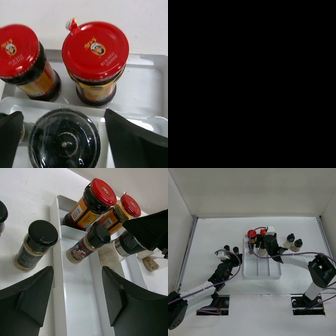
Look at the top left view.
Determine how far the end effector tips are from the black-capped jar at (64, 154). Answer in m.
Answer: 0.037 m
